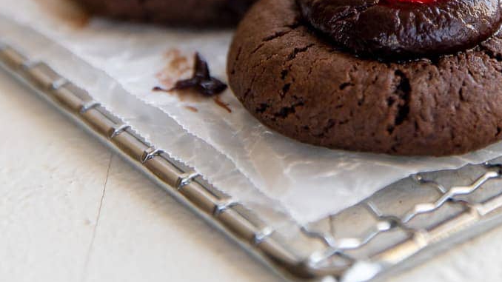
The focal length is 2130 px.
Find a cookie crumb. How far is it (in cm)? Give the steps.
Position in the image: (199, 81)
Endpoints: (154, 87), (226, 84)
Apparent size = sqrt((226 - 154)**2 + (87 - 84)**2) = 72 px
True size ~ 1.2 cm
Depth = focal length * true size / apparent size = 2130 * 1.2 / 72 = 35.5 cm
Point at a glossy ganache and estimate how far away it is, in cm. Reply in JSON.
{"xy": [406, 17], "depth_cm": 34.5}
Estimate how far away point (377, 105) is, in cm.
33.9
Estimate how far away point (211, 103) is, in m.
0.360
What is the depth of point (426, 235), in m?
0.321
